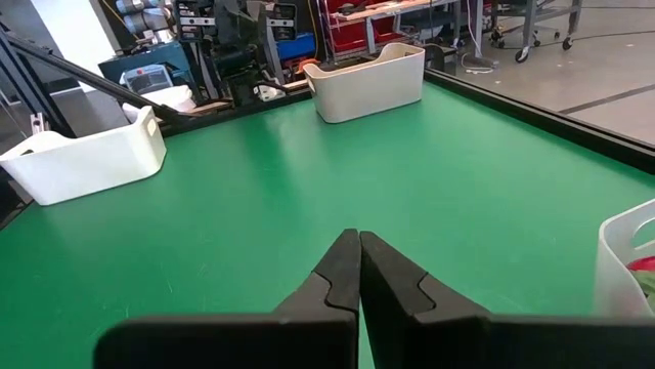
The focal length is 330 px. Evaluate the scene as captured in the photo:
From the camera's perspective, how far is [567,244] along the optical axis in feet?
0.851

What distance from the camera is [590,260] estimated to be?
0.796 feet

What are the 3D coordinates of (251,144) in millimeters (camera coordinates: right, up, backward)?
(-129, 72, -563)

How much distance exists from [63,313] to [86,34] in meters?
4.746

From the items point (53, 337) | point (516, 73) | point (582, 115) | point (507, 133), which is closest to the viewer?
point (53, 337)

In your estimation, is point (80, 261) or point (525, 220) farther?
point (80, 261)

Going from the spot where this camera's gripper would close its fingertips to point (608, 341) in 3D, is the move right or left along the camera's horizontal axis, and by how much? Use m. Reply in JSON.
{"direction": "right", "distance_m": 0.020}

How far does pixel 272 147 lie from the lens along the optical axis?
0.537m

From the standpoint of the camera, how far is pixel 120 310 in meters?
0.288

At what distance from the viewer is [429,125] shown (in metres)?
0.494

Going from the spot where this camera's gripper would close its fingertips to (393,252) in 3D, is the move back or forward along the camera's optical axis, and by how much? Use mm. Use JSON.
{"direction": "back", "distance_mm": 22}

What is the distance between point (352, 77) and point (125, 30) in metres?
3.048

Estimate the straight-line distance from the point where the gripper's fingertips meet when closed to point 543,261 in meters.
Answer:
0.212

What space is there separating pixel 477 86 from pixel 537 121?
5.76 inches

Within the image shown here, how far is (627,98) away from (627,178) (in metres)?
2.689

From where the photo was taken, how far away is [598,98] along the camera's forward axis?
2328 millimetres

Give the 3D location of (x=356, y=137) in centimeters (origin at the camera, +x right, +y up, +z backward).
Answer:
(4.4, 7.3, -50.3)

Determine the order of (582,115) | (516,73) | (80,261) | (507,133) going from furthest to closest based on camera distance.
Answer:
(516,73) > (582,115) > (507,133) > (80,261)

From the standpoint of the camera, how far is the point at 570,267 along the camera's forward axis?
242 mm

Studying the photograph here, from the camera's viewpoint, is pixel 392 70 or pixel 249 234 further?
pixel 392 70

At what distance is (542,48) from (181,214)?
169.45 inches

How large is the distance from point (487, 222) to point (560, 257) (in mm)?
61

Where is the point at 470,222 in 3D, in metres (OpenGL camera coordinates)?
(0.130, -0.033, -0.301)

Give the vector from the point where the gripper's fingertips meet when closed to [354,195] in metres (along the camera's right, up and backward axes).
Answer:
(0.020, 0.009, -0.265)

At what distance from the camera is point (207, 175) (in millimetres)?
487

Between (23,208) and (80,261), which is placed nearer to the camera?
(80,261)

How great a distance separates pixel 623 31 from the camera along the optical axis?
11.241ft
